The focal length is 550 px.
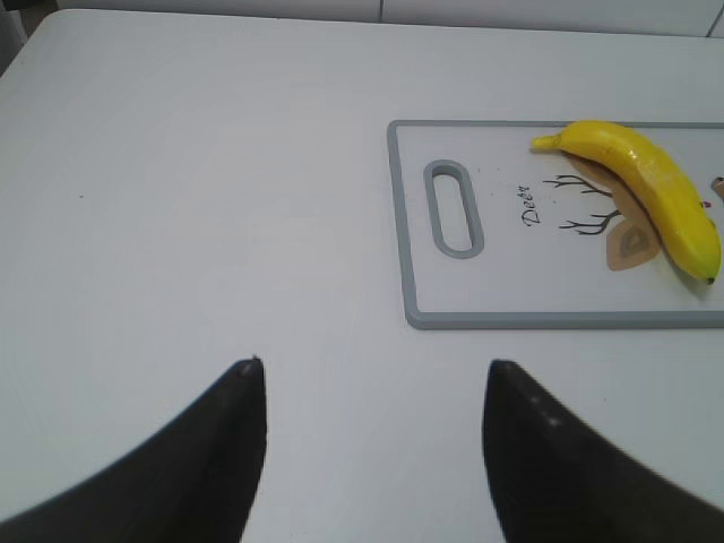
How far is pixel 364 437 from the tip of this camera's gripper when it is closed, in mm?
231

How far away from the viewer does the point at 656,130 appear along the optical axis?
0.538 metres

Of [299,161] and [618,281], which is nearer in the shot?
[618,281]

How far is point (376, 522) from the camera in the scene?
308 mm

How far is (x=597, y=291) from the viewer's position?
0.412m

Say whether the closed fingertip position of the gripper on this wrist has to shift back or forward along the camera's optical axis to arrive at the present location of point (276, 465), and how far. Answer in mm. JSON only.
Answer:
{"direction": "forward", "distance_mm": 205}

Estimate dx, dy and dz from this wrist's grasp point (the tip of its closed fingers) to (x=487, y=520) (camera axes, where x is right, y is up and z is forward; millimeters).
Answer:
(65, -115, 192)

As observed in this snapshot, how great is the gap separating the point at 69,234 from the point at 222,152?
0.142 meters

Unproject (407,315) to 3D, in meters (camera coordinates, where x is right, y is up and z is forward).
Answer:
(0.030, -0.042, 0.392)

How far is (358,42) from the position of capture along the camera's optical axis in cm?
62.1

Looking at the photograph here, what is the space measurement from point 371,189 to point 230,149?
0.134 m

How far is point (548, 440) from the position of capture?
0.086 metres

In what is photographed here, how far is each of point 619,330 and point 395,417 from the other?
176 mm

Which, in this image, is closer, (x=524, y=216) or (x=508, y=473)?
(x=508, y=473)

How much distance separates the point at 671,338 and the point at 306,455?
0.266 metres

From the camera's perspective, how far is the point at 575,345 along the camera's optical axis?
0.389 m

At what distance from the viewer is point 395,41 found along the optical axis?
0.627 m

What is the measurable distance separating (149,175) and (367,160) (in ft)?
0.611

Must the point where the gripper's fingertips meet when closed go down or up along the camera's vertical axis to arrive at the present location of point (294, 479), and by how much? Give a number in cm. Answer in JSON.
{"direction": "down", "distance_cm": 9.6}

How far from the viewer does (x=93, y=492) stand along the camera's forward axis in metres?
0.070

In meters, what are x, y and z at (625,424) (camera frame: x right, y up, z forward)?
(0.163, -0.107, 0.352)

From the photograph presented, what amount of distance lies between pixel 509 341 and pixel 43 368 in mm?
306

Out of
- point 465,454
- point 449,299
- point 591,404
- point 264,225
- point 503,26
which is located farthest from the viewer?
point 503,26

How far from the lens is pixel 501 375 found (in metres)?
0.110

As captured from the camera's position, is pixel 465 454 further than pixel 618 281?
No

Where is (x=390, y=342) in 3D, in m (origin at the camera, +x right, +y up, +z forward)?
(0.017, -0.060, 0.381)

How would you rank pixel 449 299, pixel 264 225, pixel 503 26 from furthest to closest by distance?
pixel 503 26
pixel 264 225
pixel 449 299
